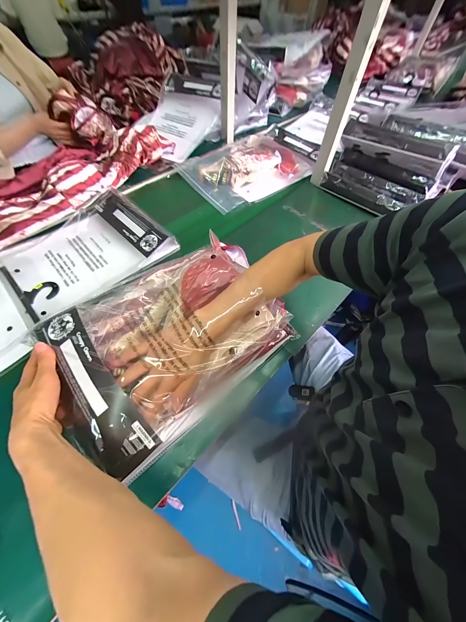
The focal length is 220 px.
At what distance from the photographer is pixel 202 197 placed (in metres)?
0.742

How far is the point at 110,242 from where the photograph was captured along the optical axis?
0.597m

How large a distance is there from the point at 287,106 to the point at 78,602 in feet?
5.282

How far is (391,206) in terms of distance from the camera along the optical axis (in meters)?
0.653

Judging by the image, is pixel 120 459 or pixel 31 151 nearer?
pixel 120 459

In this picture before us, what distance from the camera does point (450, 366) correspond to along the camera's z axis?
161 millimetres

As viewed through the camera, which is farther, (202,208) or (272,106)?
(272,106)

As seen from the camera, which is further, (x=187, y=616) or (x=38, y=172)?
(x=38, y=172)

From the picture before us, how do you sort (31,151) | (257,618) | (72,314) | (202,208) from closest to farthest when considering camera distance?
(257,618) → (72,314) → (202,208) → (31,151)

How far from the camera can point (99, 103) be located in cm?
129.3

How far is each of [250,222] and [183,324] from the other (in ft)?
1.512

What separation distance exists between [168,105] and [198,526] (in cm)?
168.0

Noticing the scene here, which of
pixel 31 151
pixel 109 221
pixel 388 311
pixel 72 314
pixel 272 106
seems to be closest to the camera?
pixel 388 311

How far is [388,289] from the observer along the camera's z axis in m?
0.270

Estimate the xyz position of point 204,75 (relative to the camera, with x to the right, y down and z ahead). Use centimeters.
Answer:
(-12.1, -99.4, 94.1)

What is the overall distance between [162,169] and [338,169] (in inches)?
24.32

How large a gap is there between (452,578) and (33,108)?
142.4 centimetres

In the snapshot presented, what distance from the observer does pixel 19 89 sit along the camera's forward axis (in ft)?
2.580

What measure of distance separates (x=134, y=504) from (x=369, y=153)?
3.178 ft

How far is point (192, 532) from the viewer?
83.4 centimetres

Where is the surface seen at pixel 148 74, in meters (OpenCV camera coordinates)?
(-0.505, -1.403, 1.327)

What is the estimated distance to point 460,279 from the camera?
0.188 metres

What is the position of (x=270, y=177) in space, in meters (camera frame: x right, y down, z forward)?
(0.130, -0.464, 0.776)
